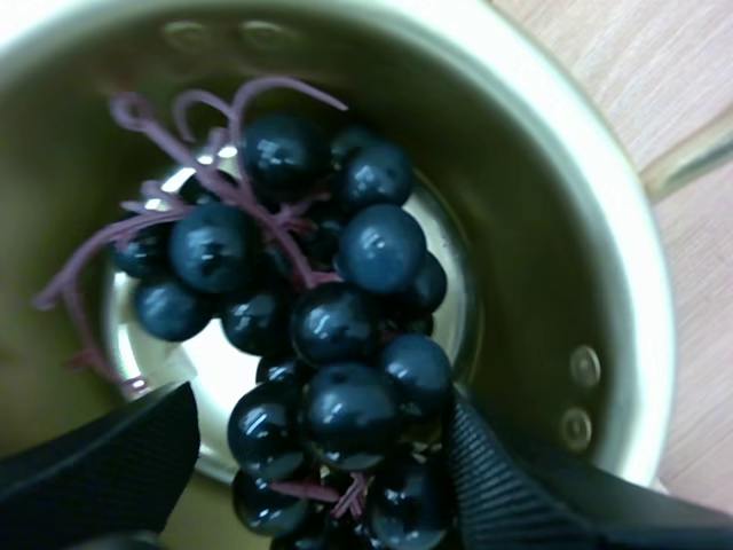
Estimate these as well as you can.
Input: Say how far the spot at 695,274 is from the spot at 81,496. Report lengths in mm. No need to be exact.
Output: 190
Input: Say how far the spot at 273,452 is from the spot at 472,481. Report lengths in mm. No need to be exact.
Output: 44
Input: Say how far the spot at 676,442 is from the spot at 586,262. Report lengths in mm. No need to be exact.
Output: 128
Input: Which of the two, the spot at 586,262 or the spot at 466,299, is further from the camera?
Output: spot at 466,299
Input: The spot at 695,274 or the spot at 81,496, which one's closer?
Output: spot at 81,496
